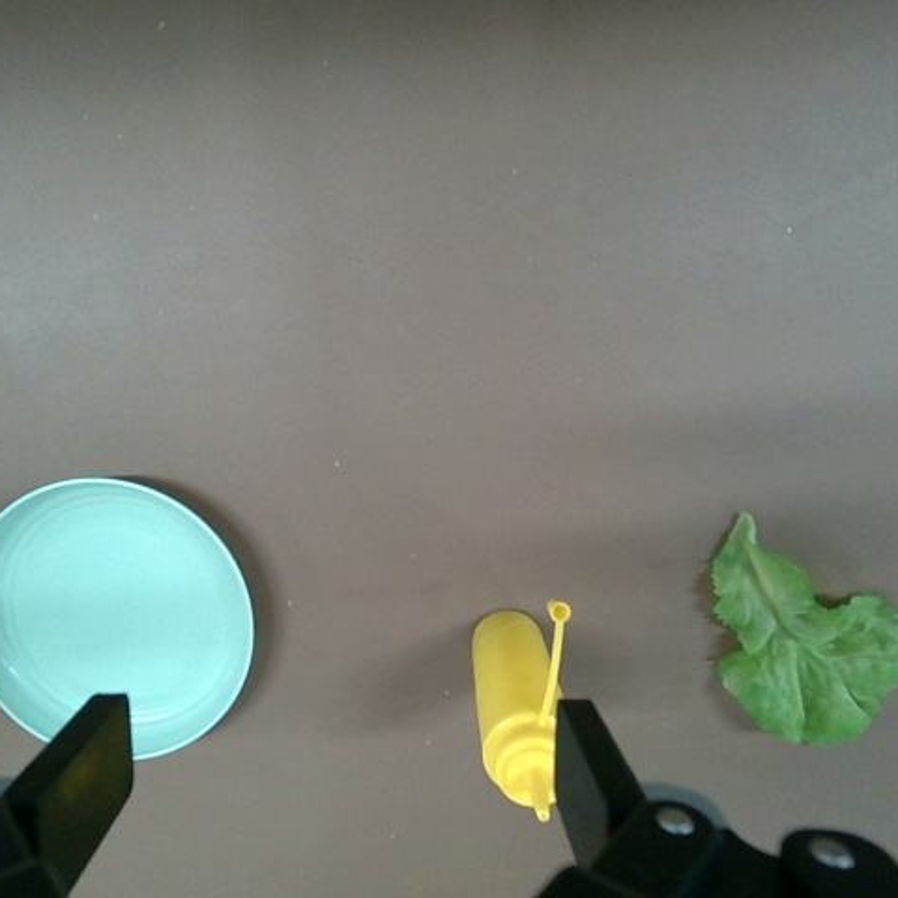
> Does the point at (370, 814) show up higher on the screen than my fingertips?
No
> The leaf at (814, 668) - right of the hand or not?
Yes
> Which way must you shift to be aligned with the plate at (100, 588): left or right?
Left
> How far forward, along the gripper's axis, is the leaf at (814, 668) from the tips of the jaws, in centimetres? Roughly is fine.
29 cm
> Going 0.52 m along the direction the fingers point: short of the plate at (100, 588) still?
No
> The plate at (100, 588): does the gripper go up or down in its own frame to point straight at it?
Down
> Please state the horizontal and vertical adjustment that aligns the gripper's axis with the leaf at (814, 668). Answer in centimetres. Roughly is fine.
Right 29 cm; down 12 cm
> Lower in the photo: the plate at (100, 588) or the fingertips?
The fingertips
